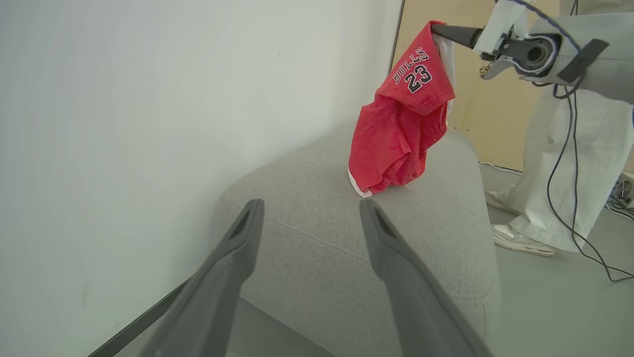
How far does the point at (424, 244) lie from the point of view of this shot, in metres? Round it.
0.37 metres.
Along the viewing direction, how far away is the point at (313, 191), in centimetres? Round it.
48 centimetres.
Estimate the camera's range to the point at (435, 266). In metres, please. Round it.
The camera is 0.34 metres from the point at (435, 266).
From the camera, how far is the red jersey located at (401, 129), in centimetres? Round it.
Approximately 40 centimetres.
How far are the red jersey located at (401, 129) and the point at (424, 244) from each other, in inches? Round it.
Somewhere around 7 inches.
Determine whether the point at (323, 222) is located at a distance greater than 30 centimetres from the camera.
Yes
